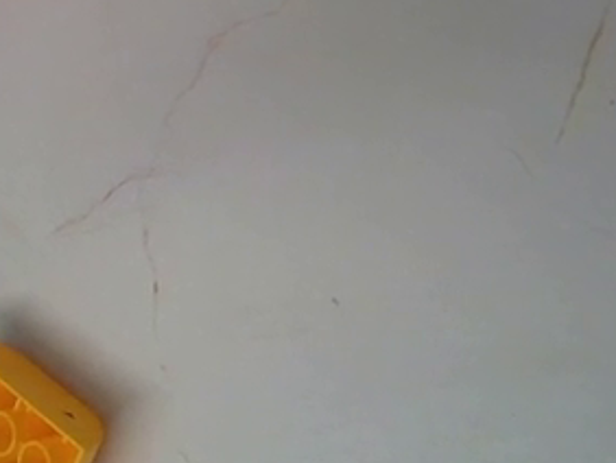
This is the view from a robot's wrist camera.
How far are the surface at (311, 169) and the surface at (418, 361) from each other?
That's roughly 6 cm.

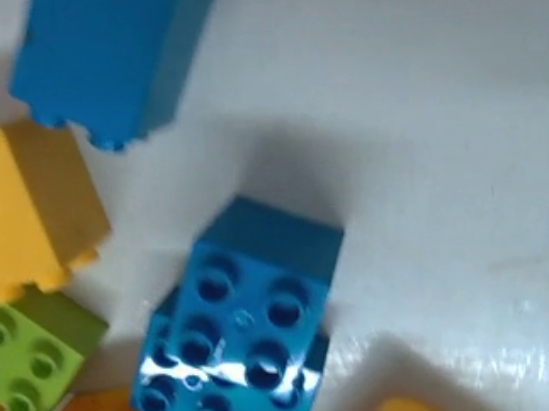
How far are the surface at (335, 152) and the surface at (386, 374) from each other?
That's roughly 6 cm.

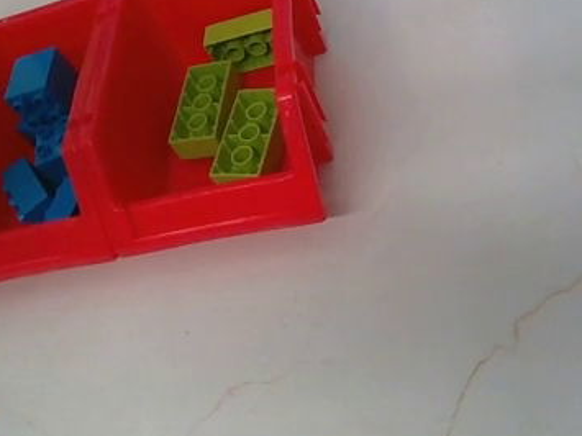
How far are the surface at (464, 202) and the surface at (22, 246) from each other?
That's roughly 25 cm.

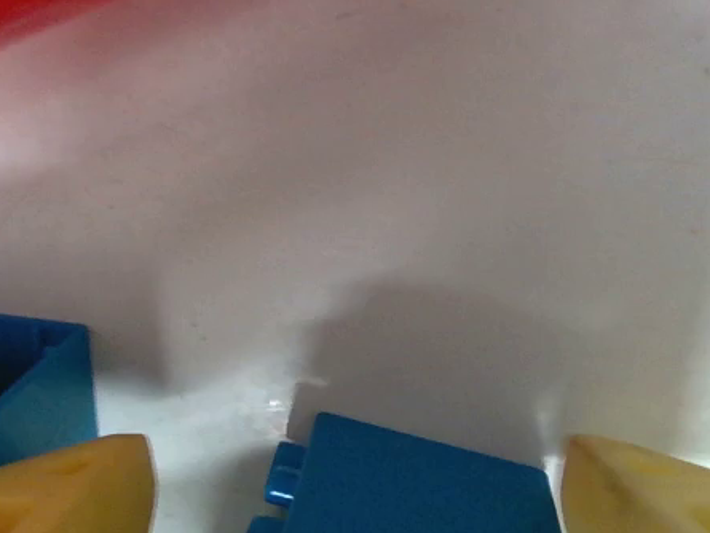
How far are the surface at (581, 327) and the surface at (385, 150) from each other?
That's roughly 4 cm.

